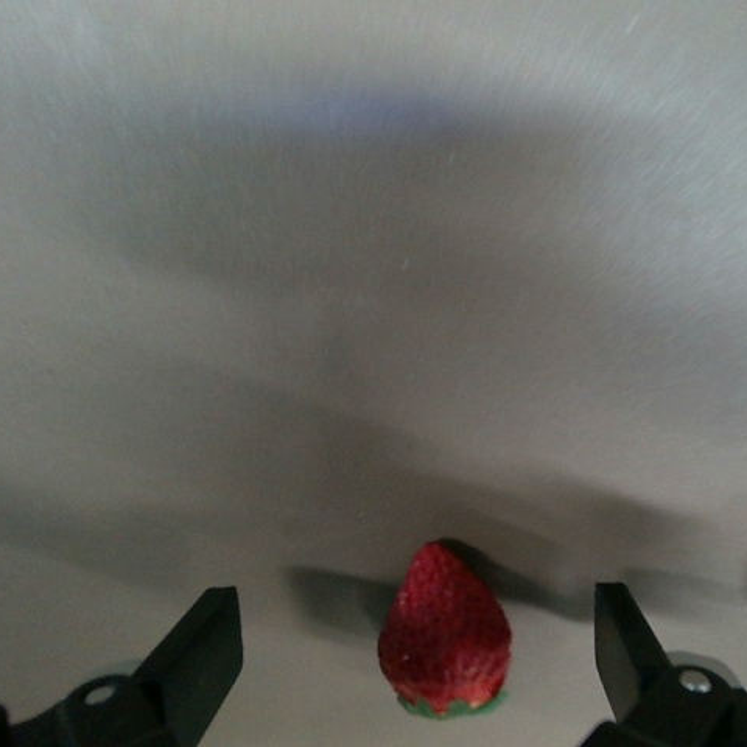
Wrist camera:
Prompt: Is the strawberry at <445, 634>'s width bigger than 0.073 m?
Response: no

